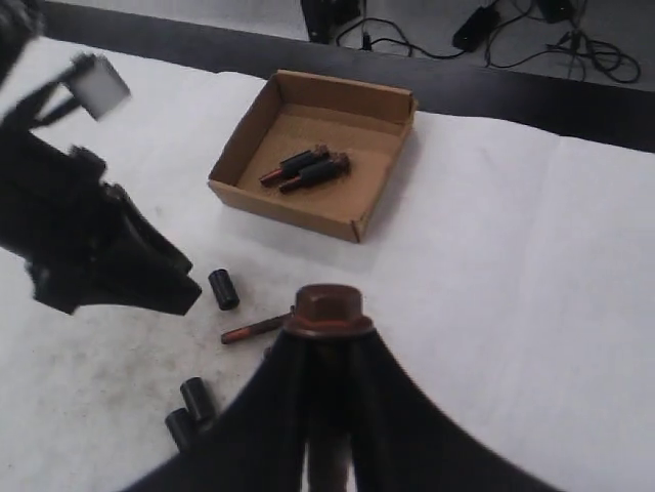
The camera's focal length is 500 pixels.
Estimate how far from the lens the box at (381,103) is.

approximately 50.8 cm

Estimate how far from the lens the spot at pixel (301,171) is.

approximately 48.8 cm

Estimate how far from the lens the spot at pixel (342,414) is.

approximately 10.8 cm

